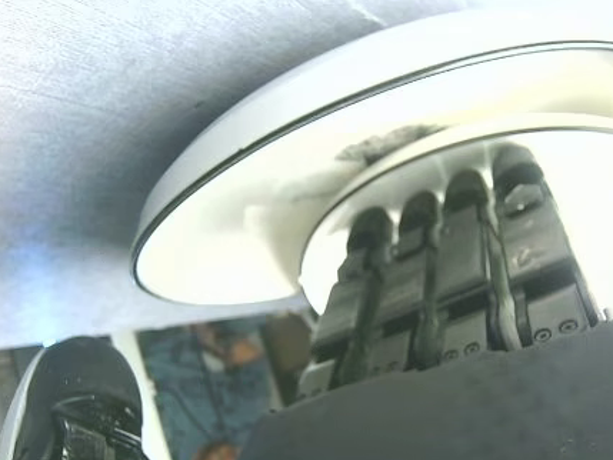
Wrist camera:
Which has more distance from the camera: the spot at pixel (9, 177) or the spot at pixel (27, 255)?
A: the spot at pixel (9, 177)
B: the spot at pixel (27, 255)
B
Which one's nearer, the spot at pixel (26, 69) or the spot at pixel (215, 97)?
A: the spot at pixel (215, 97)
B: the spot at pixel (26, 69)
B
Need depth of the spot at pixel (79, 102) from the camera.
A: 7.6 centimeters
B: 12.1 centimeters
B
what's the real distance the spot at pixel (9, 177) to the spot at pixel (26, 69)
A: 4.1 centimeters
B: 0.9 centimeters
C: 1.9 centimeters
A
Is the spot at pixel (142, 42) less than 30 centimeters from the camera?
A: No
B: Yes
B
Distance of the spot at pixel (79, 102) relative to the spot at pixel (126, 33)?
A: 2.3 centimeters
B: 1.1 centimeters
A
